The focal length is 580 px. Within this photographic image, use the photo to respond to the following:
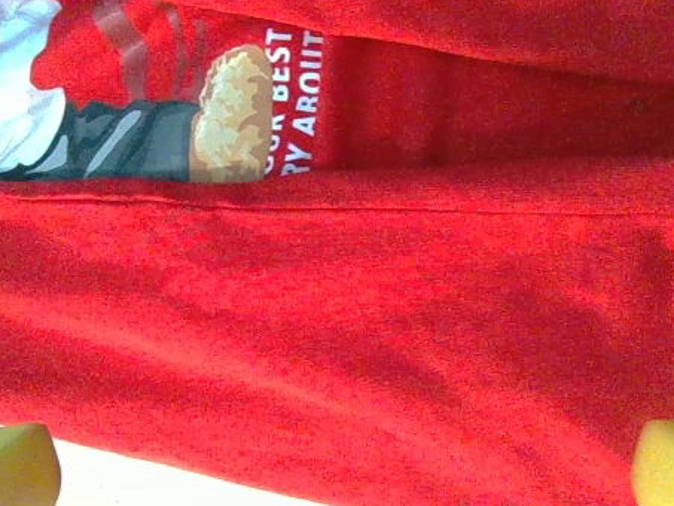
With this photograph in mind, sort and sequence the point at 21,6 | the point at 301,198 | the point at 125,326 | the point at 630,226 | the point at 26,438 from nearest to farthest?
the point at 26,438 → the point at 630,226 → the point at 301,198 → the point at 125,326 → the point at 21,6

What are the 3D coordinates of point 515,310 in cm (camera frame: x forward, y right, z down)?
(16.6, 5.1, 1.6)

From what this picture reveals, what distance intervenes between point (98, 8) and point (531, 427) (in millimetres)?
201

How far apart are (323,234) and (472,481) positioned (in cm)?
8.7

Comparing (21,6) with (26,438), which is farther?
(21,6)

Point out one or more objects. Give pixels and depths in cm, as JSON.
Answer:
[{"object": "red t-shirt", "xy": [378, 323], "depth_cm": 17.9}]

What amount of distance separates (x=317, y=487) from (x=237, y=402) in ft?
0.13

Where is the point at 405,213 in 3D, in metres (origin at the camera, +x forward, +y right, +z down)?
(0.171, 0.020, -0.012)

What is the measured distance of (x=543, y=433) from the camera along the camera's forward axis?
0.17m

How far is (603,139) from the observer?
16.3 cm

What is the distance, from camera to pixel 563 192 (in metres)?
0.16

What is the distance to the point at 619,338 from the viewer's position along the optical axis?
160 mm

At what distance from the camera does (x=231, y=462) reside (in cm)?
20.6

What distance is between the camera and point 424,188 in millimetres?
168

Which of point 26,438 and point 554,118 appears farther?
point 554,118

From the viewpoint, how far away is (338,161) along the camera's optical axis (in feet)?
0.62

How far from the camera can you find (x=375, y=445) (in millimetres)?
188
